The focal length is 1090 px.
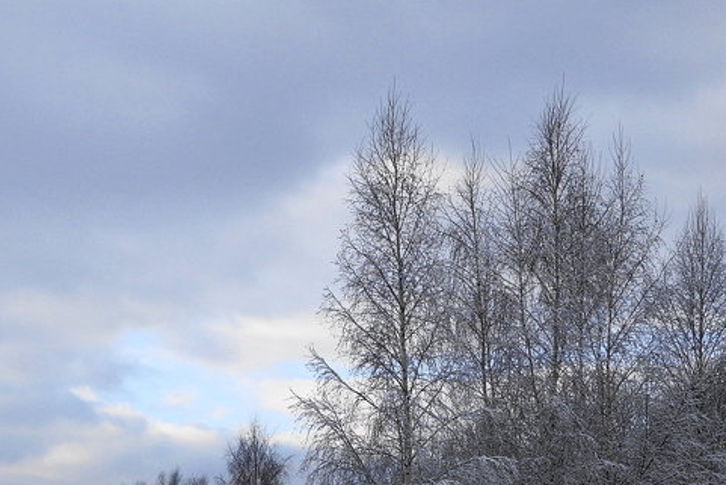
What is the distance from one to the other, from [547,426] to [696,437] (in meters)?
3.31

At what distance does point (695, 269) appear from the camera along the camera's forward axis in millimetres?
23140

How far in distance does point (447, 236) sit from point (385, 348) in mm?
2456

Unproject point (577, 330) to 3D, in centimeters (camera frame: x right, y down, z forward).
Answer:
(379, 160, 2018)

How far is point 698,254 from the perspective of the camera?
23.3 meters

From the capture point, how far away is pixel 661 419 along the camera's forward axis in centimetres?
2031

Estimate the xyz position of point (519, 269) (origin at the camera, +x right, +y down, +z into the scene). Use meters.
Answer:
(2.87, 0.54, 20.90)

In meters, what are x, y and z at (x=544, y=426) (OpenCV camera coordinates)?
(3.17, 3.28, 19.69)

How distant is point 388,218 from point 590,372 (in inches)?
185

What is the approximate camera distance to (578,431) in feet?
64.2

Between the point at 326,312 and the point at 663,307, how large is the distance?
6614mm

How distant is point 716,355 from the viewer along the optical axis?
22636mm

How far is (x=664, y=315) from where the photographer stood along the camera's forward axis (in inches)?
847

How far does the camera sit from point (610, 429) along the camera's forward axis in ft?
65.5

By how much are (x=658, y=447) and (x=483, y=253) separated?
4760 millimetres

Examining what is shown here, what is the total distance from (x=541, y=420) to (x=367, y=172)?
5357 mm

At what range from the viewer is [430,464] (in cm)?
1812

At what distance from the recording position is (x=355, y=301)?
18966 mm
